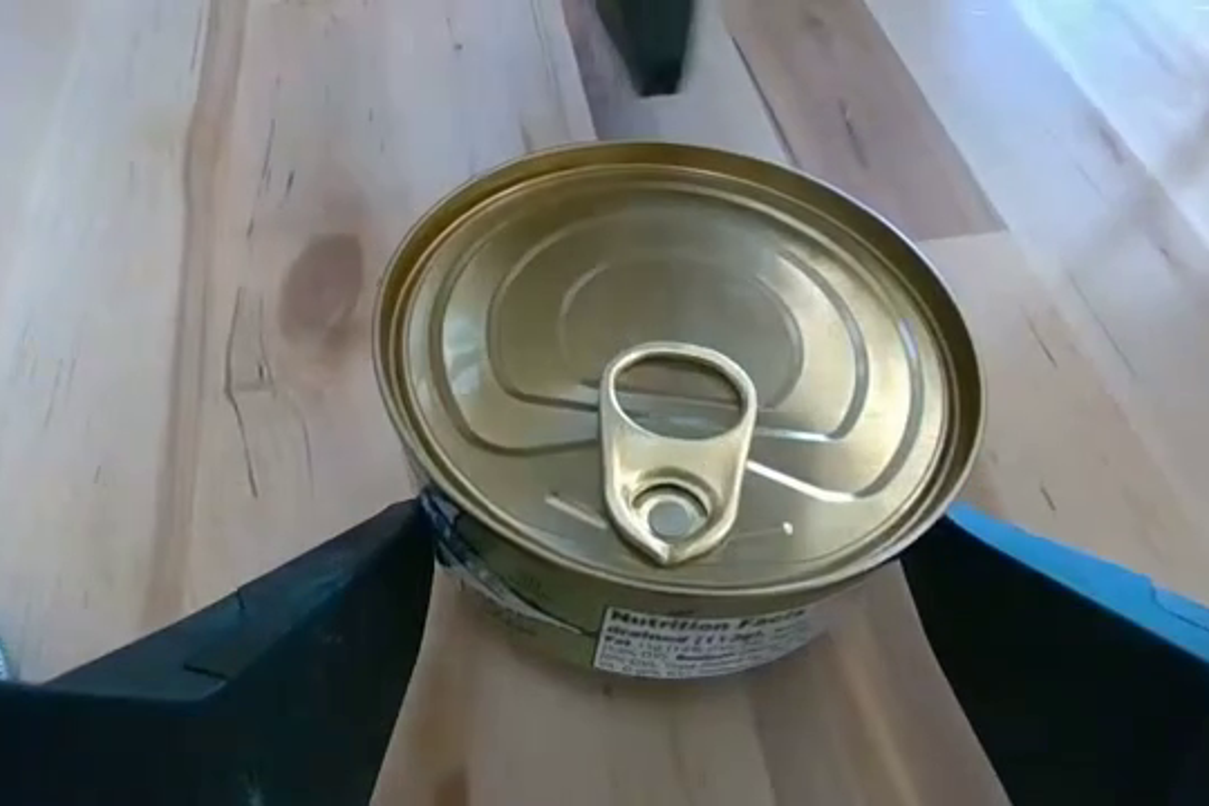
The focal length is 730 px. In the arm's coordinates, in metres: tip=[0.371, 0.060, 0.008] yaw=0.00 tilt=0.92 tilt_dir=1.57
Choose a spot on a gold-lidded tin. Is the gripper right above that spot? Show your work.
Gold-lidded tin: at (663, 504)
Where the gripper would land: (682, 530)
Offset right in the image ≈ -0.005 m
Offset up in the image ≈ -0.005 m, after correcting for the viewing angle (in raw pixels, the point is above the landing spot)
Image right, in the arm's axes = (cos(yaw), sin(yaw)) = (cos(0.00), sin(0.00)) = (1.000, 0.000)
Image up, in the arm's axes = (-sin(yaw), cos(yaw)) = (0.000, 1.000)
Move = offset right · image right + offset up · image up = -0.005 · (1.000, 0.000) + (-0.005) · (0.000, 1.000) = (-0.005, -0.005) m
Goal = tip + move = (0.371, 0.060) + (-0.005, -0.005) = (0.366, 0.055) m
Distance to move = √((-0.005)² + (-0.005)²) = 0.007 m
Lined up (within 0.02 m)? 0.007 < 0.02, so yes
